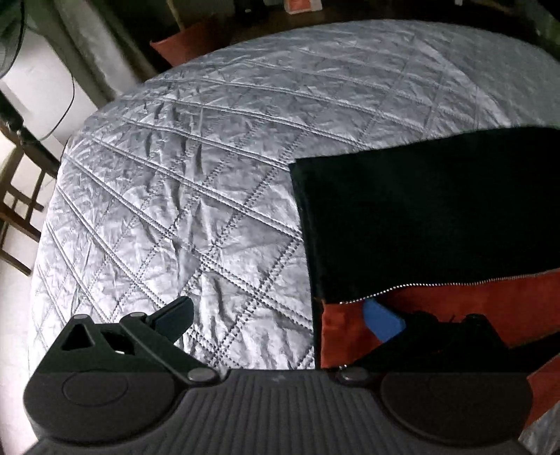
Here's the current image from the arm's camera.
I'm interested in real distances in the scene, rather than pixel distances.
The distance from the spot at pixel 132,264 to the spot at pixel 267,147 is 17 cm.
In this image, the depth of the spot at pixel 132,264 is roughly 22 cm.
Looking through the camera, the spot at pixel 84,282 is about 23 cm away.
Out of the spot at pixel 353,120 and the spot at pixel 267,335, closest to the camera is the spot at pixel 267,335.
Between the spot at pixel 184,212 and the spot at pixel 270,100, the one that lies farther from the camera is the spot at pixel 270,100.
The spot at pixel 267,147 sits 25 cm from the camera.
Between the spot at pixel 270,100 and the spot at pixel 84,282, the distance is 30 cm.
